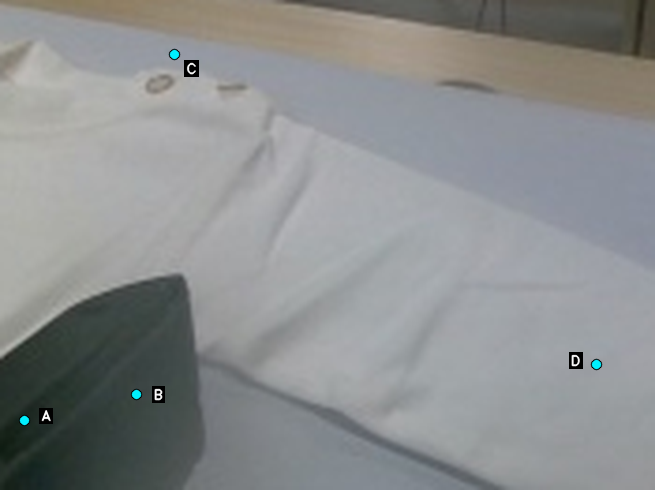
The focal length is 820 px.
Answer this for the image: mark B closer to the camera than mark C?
Yes.
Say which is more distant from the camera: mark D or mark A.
mark D
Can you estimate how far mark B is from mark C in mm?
370
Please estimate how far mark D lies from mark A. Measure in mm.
192
